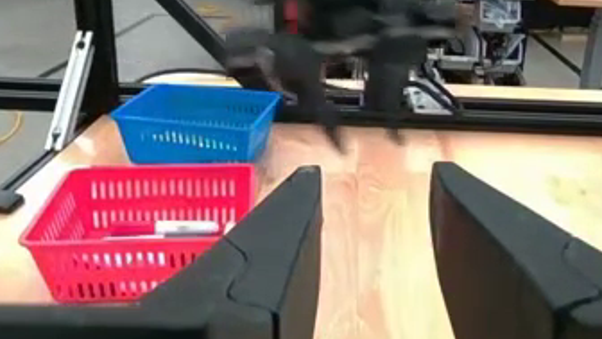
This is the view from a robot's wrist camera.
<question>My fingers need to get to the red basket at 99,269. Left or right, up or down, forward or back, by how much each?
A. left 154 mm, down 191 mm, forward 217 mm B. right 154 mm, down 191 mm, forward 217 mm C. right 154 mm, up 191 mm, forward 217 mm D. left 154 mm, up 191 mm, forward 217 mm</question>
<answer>A.</answer>
